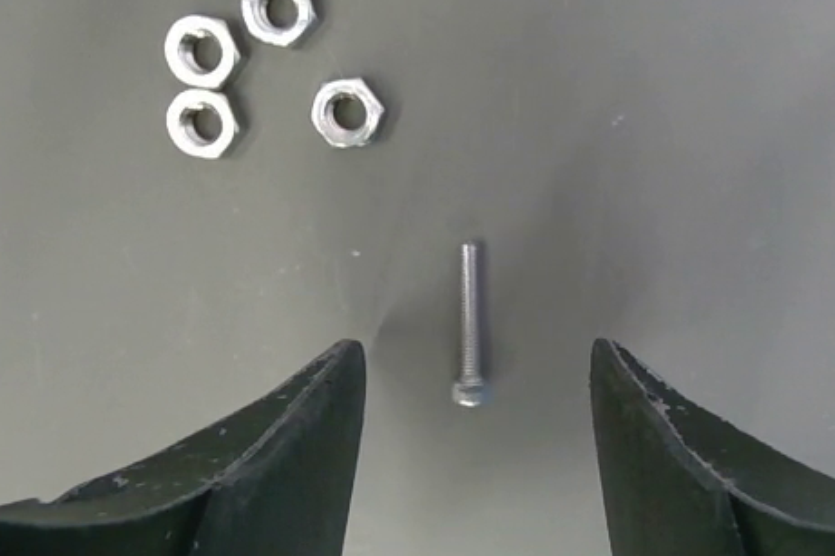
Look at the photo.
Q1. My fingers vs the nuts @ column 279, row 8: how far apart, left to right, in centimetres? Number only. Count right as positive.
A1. -3.9

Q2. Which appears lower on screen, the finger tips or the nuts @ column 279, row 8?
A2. the finger tips

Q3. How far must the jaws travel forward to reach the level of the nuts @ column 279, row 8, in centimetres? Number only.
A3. 4.8

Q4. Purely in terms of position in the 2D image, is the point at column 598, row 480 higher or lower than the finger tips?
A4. lower

